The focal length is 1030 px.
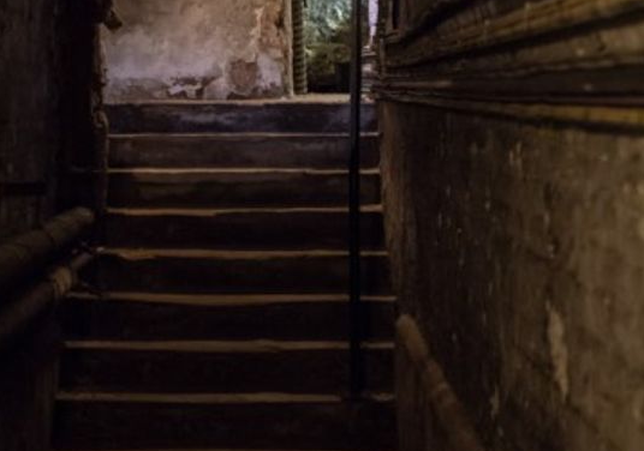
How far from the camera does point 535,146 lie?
8.31 ft

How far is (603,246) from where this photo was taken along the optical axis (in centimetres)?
201

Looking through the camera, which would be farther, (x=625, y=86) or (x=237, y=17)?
(x=237, y=17)

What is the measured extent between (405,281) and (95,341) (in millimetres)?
1919

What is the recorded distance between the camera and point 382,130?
6688mm

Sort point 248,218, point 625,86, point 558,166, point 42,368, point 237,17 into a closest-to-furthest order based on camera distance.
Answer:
1. point 625,86
2. point 558,166
3. point 42,368
4. point 248,218
5. point 237,17

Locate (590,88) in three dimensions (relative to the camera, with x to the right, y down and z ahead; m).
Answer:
(0.51, -0.26, 1.93)

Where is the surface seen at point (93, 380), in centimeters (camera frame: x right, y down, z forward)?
(-132, 89, 600)

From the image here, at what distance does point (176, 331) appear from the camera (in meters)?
6.19

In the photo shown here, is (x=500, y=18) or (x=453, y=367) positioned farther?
(x=453, y=367)

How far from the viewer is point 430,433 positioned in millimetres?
4414

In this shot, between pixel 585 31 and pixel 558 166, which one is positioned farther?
pixel 558 166

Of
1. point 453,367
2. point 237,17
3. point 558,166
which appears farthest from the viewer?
point 237,17

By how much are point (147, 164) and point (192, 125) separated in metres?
0.53

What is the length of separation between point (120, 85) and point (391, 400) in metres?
5.12

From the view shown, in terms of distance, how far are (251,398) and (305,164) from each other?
202cm

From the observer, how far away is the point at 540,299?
2.55m

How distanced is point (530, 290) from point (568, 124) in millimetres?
609

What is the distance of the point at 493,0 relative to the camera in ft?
9.10

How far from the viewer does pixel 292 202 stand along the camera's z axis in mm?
6902

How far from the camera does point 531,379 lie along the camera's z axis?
8.71 ft

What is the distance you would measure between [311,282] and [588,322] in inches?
170

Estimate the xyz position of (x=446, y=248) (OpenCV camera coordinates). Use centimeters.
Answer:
(49, 9, 408)
